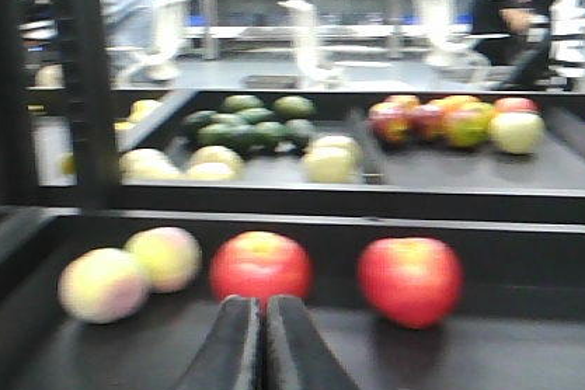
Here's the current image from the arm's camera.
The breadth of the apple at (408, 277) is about 10.3 centimetres.
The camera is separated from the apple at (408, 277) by 68.2 centimetres.
